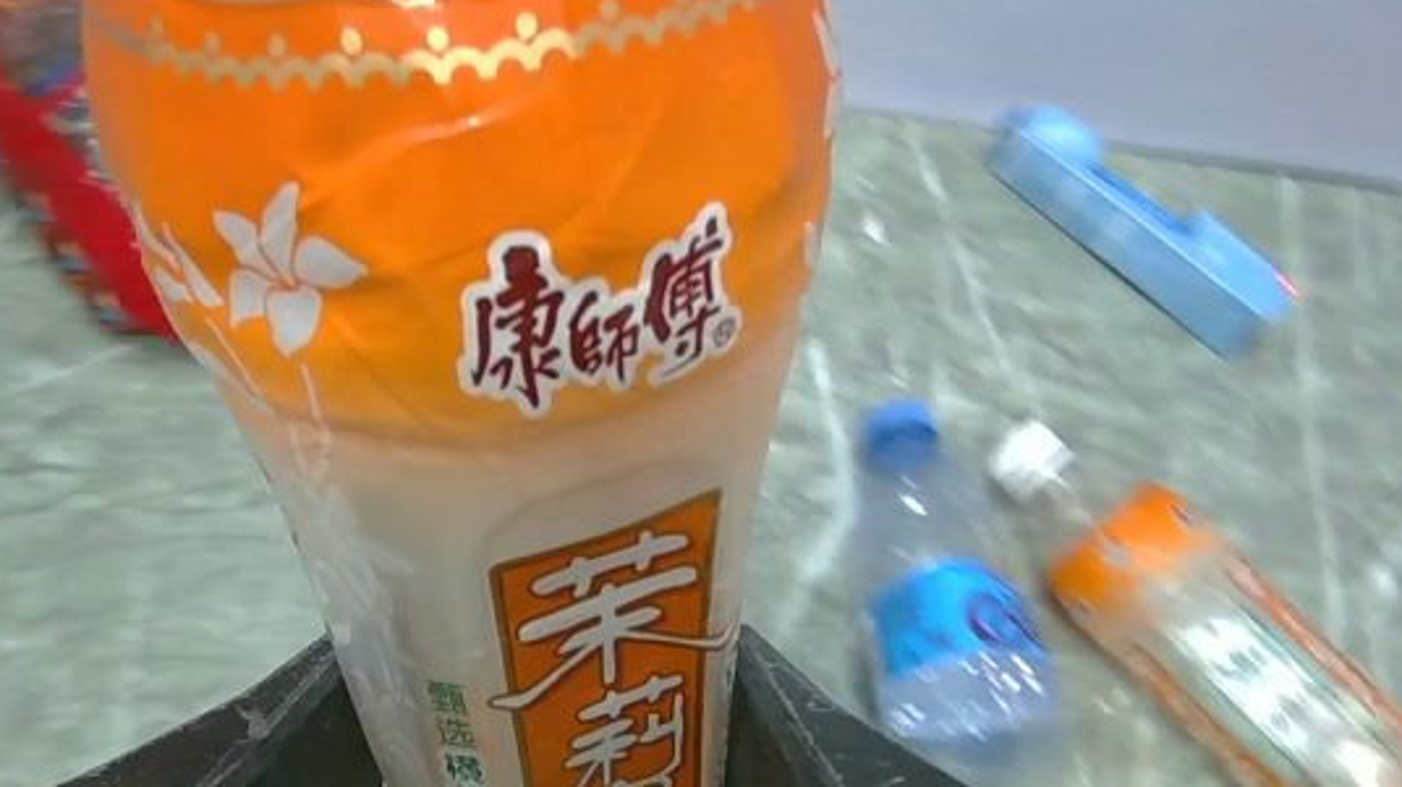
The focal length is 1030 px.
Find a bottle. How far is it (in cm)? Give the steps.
Position in the image: (1319, 749)
Edge pixels: (1157, 694), (1268, 583)
Apparent span = √((1268 − 1157)² + (694 − 583)²) = 157 px
Actual span ≈ 5.9 cm
Distance = focal length × actual span / apparent span = 1030 × 5.9 / 157 = 38.7 cm
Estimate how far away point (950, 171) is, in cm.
56.4
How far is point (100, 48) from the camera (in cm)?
6.7
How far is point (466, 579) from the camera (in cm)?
8.6
